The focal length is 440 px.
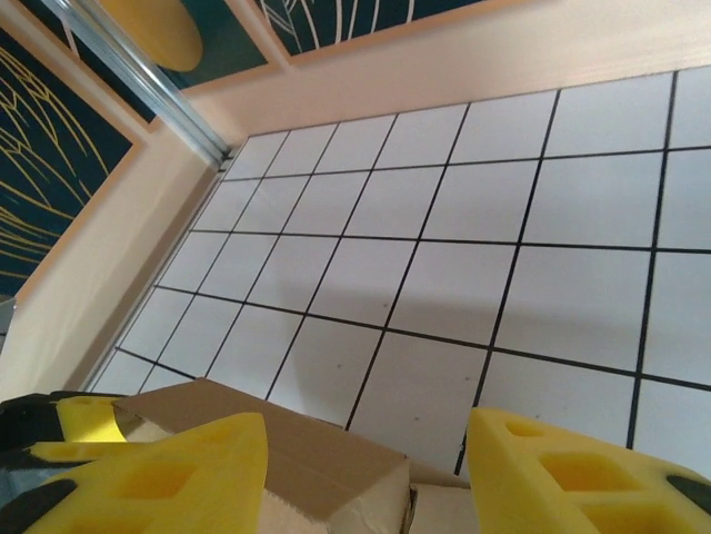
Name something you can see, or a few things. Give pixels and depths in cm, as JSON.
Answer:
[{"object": "paper box", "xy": [322, 473], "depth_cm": 14.9}]

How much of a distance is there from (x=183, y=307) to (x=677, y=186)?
1.798 feet

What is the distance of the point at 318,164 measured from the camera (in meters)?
0.607

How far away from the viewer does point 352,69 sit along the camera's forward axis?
21.45 inches

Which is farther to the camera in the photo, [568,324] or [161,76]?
[161,76]

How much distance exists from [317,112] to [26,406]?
1.734ft

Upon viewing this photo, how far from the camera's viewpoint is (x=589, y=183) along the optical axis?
38.3 centimetres

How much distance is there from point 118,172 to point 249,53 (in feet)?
0.941

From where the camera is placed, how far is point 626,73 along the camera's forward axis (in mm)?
421

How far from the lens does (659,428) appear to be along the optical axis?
0.876 ft

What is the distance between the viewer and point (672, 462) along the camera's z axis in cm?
25.6

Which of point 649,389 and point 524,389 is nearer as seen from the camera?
point 649,389

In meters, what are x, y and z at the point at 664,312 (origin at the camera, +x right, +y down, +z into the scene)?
(0.214, 0.028, 0.300)

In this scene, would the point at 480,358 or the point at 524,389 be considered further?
the point at 480,358

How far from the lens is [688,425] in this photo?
0.261m

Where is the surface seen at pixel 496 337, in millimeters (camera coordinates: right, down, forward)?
(112, 53, 349)

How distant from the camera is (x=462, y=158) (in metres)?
0.477

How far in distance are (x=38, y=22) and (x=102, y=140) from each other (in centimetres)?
16.2
